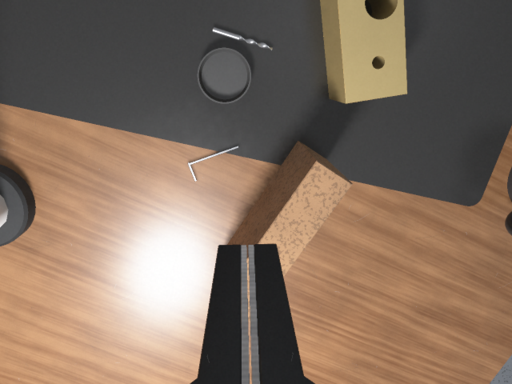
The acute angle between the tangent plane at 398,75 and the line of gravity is 90°.
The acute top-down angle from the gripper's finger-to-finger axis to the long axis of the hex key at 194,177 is 18°.
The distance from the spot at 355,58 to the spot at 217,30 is 13.6 centimeters.
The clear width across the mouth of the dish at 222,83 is 5.0 centimeters.
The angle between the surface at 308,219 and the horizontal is 0°.
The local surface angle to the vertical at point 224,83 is 90°.
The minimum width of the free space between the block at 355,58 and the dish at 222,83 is 7.6 centimeters.
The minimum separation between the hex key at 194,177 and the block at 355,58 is 10.5 centimeters.
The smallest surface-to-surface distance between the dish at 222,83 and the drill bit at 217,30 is 1.1 centimeters.
